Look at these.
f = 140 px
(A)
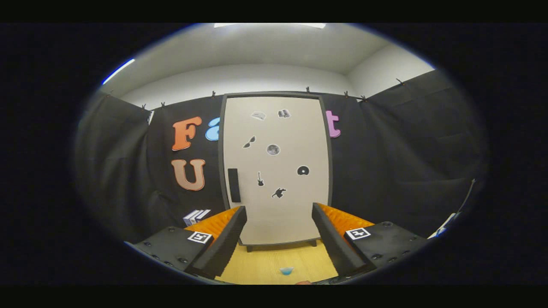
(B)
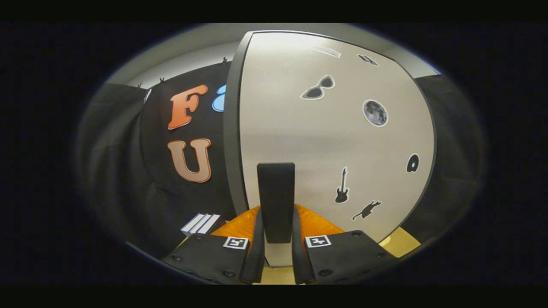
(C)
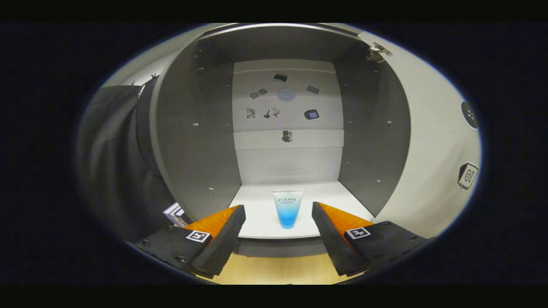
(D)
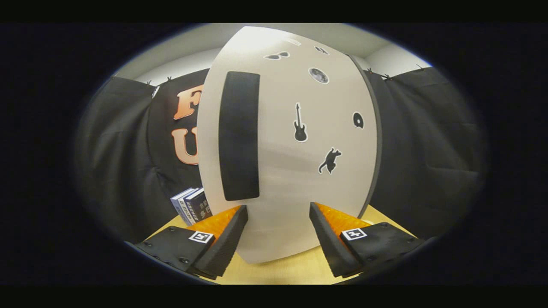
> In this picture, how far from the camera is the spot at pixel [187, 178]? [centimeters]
86.8cm
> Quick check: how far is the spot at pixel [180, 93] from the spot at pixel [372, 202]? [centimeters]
183.8cm
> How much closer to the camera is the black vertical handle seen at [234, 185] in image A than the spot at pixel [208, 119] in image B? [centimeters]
23.4cm
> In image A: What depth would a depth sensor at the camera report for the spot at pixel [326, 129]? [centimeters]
50.8cm
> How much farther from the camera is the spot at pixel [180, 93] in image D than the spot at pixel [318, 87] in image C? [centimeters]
40.2cm
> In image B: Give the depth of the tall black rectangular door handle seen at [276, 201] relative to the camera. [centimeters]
11.6cm
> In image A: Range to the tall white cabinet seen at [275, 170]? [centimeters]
48.9cm
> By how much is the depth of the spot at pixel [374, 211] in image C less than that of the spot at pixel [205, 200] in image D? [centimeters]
30.8cm
